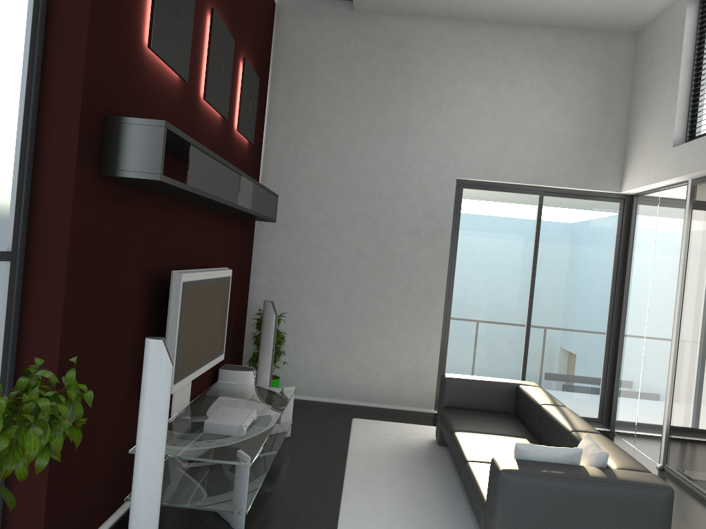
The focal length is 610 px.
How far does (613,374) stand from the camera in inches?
275

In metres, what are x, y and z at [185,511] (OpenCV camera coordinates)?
(-1.05, 1.55, 3.84)

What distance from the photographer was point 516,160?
6.94m

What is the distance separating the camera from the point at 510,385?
566 centimetres

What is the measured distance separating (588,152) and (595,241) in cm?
102

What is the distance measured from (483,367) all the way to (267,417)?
3.29m

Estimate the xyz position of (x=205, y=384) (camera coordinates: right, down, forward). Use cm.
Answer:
(-133, 108, 551)

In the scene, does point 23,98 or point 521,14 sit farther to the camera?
point 521,14

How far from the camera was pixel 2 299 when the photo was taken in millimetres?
2702

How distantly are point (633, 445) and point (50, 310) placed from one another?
580 cm

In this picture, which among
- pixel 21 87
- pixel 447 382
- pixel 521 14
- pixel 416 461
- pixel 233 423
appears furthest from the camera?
pixel 521 14

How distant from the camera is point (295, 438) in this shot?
218 inches

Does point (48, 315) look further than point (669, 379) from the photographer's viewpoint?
No

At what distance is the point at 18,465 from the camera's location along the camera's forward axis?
48.9 inches

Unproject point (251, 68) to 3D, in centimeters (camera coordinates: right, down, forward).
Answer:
(-98, -188, 587)

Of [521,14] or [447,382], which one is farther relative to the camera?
[521,14]

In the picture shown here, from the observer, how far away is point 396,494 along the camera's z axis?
443 centimetres

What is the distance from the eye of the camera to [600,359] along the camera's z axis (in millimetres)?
7055

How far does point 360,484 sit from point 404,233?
320cm

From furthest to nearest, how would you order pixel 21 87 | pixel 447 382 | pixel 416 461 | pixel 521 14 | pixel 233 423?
pixel 521 14 → pixel 447 382 → pixel 416 461 → pixel 233 423 → pixel 21 87

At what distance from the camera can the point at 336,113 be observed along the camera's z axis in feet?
23.0

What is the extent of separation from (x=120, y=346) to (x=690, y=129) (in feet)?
17.4

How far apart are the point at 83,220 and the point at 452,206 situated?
474 centimetres
